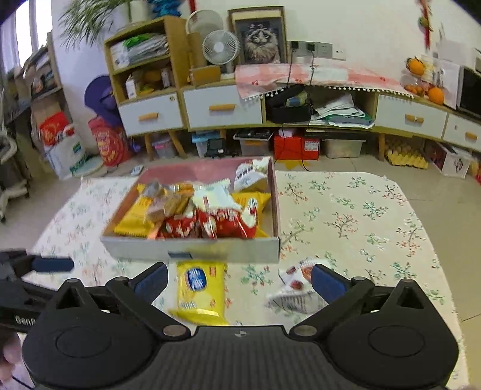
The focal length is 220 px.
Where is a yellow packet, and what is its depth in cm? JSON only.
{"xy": [200, 291], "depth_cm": 22.4}
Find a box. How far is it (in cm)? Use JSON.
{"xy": [192, 250], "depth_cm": 26.2}
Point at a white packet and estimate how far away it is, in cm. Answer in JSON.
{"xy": [295, 285], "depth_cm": 20.3}
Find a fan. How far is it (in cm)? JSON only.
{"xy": [221, 48], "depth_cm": 84.6}
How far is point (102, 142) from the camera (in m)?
1.171
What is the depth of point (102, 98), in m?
0.973
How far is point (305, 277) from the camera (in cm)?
20.3
